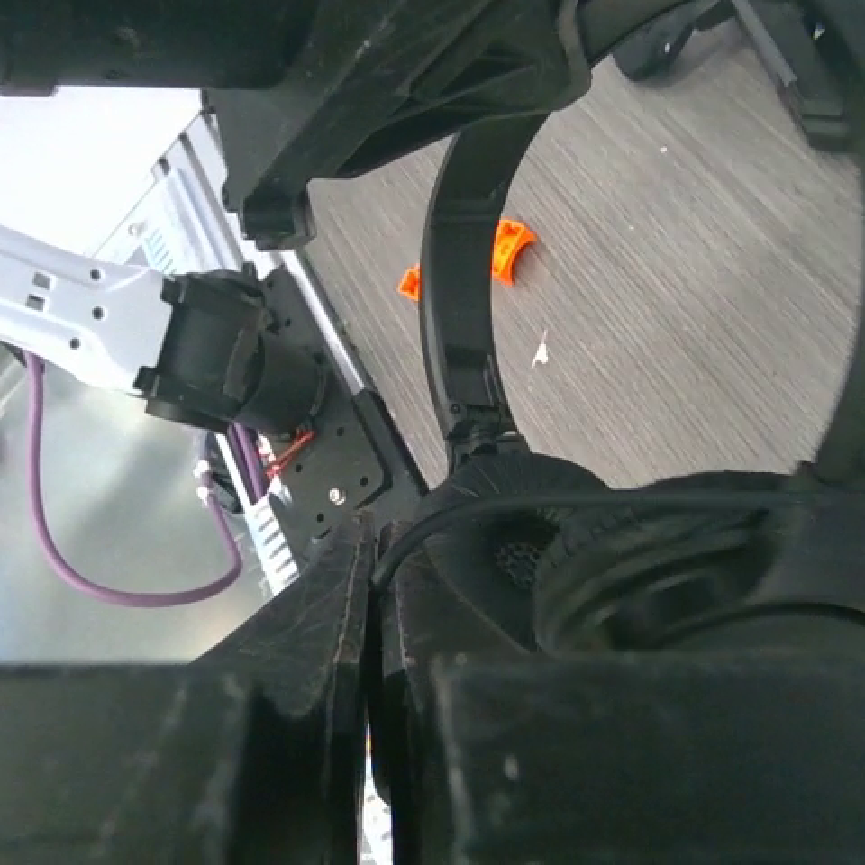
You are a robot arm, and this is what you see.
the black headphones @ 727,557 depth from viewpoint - 0.14 m
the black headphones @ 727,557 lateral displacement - Right 0.06 m
